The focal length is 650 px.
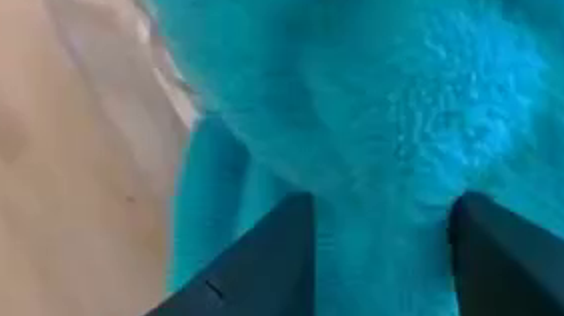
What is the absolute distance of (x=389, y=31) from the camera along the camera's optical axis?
0.358 ft

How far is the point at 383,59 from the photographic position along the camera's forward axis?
4.30 inches

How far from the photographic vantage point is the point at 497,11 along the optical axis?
0.352 feet

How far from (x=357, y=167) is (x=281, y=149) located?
0.57 inches

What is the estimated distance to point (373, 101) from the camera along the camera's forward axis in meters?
0.110

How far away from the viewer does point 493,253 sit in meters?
0.084

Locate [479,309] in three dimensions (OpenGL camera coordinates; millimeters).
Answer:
(28, -21, -90)

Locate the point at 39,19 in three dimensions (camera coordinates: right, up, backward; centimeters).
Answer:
(-7.0, 4.0, -19.0)

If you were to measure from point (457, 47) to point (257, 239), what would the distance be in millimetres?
48

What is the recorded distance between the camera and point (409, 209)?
10.8 centimetres

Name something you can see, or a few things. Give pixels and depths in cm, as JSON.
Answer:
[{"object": "turquoise-blue microfiber towel", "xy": [379, 109], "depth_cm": 10.9}]

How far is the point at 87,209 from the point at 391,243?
0.112 meters

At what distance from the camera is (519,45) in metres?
0.107

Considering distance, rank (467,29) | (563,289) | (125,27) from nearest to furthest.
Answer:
1. (563,289)
2. (467,29)
3. (125,27)

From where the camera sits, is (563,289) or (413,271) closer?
(563,289)

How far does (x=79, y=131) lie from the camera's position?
19.1 cm

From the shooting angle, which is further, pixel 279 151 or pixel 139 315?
pixel 139 315

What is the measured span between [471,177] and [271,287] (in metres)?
0.048
